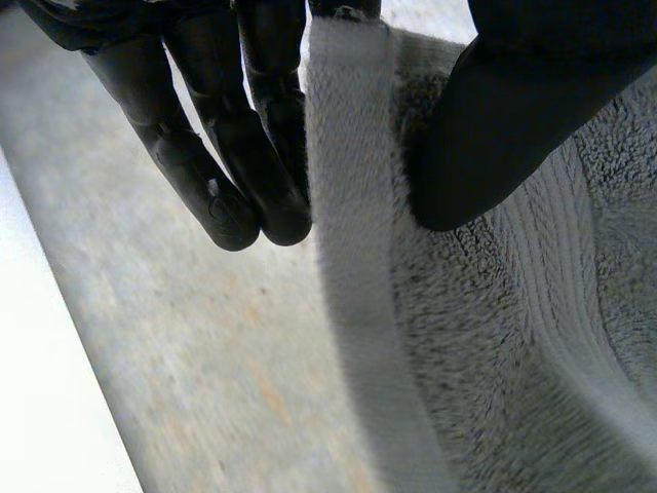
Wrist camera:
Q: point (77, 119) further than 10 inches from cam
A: Yes
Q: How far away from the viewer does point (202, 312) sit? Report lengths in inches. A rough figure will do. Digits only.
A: 26
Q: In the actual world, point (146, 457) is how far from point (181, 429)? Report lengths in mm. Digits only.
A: 66
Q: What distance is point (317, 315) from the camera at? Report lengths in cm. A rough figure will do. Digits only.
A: 63
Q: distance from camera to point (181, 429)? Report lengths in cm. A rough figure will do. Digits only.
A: 60
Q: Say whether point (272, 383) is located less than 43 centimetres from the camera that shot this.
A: No
